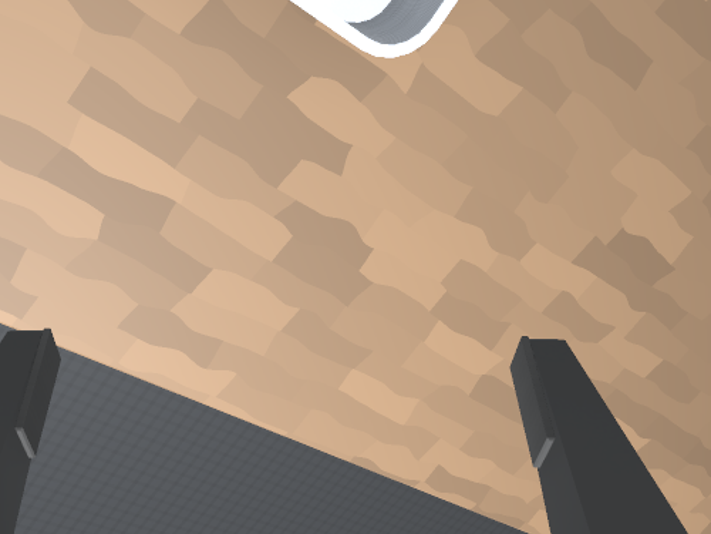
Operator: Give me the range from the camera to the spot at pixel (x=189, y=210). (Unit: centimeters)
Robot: 33.2 cm.
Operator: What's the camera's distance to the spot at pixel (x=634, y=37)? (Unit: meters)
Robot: 0.374 m.
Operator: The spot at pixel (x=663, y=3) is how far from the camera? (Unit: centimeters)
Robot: 37.0 cm.
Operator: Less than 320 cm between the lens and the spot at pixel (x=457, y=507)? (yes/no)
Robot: Yes.
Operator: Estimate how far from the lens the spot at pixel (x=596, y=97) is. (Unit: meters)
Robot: 0.383 m.
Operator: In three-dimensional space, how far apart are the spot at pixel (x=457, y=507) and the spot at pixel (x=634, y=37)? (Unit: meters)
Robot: 1.585 m.
